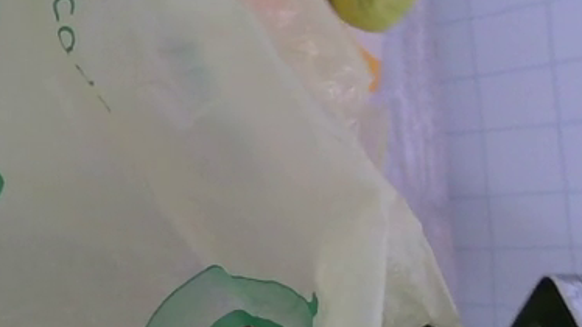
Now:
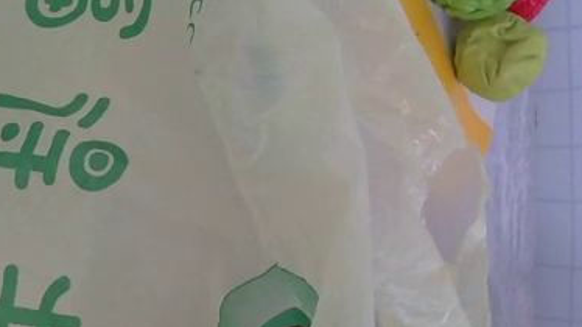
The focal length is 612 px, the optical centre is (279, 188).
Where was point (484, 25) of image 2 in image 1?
out of view
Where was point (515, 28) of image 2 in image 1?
out of view
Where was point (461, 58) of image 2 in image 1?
out of view
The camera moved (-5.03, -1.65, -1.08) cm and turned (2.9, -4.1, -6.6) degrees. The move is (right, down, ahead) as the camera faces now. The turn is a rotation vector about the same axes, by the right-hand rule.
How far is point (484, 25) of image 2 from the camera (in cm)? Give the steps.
Same point in image 1: out of view, so can't triangulate
Estimated depth: about 45.0 cm
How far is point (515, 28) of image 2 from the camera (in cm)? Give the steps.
Same point in image 1: out of view, so can't triangulate
Estimated depth: about 44.8 cm
